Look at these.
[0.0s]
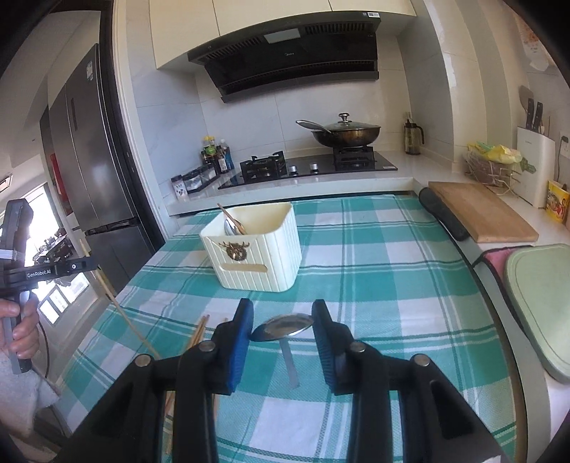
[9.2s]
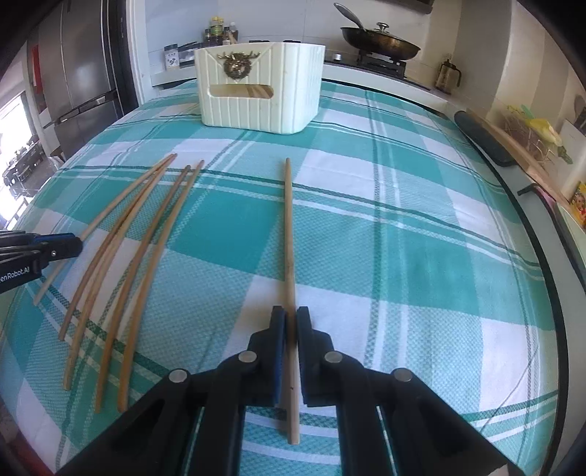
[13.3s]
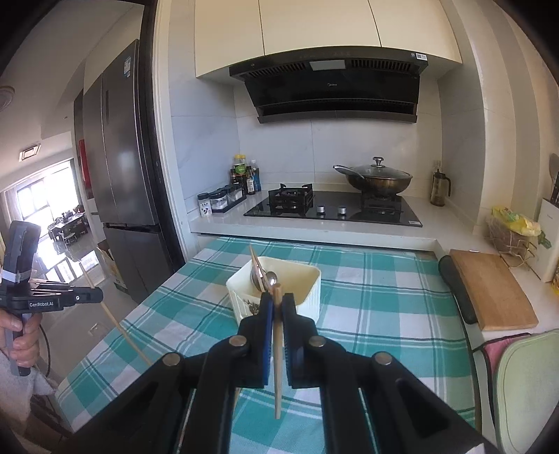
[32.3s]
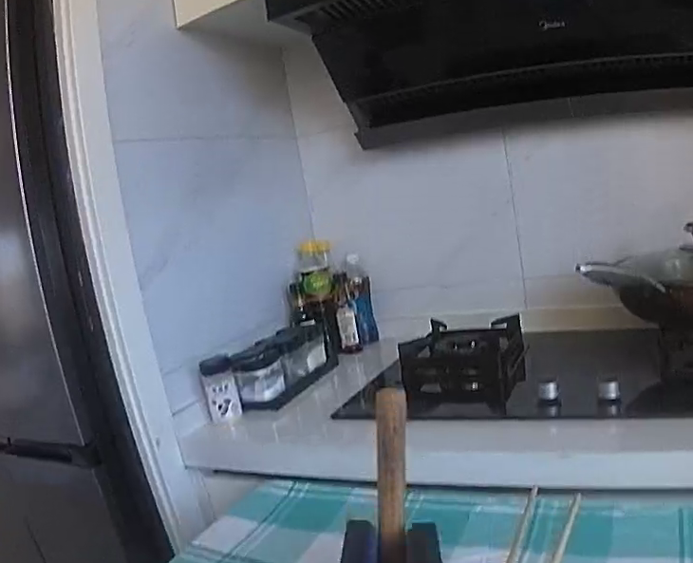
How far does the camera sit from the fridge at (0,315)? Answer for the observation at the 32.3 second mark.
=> 1.031 meters
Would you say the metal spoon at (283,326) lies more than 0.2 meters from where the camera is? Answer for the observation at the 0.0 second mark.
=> no
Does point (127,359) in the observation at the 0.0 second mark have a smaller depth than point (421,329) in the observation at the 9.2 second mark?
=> no
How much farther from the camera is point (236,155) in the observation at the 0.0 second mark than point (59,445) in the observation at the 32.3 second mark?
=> 0.250 meters
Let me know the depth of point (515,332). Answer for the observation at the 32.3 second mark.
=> 1.010 meters
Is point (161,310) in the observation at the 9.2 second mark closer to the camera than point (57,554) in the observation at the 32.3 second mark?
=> yes
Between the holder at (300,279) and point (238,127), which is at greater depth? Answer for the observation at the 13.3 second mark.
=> point (238,127)
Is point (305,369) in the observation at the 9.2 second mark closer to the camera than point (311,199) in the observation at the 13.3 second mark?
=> yes
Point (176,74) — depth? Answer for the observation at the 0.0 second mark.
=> 0.852 meters
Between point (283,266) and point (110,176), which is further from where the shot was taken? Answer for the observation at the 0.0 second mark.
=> point (110,176)
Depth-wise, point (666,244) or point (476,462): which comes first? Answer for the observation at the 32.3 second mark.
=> point (476,462)
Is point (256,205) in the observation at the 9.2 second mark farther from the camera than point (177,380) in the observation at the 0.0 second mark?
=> yes
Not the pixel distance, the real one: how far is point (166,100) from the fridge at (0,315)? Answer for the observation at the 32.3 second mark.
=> 0.532 meters
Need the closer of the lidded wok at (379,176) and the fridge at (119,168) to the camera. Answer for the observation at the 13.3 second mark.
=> the lidded wok
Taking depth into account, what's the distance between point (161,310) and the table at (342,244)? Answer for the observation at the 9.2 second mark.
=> 0.132 meters
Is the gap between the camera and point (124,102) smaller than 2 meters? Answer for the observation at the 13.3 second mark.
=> yes
